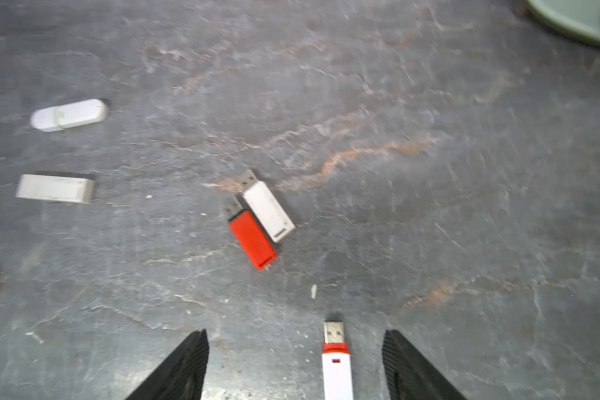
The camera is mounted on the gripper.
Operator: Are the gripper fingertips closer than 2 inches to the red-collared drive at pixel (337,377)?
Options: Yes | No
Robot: No
